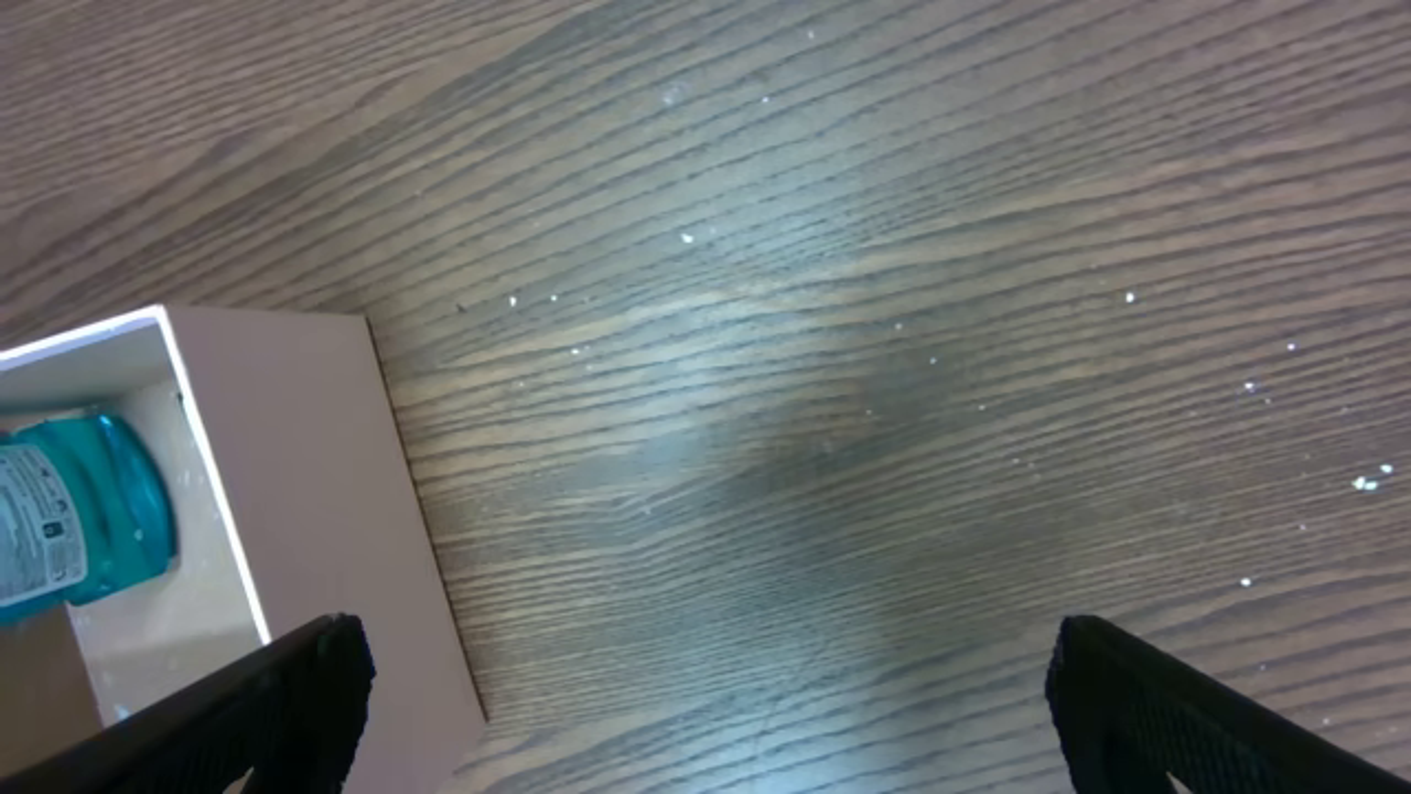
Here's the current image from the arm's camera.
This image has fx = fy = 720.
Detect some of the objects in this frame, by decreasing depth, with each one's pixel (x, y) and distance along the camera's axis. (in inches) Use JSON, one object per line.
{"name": "teal plastic bottle", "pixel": [87, 512], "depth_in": 11.1}
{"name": "white box", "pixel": [274, 442], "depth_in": 8.9}

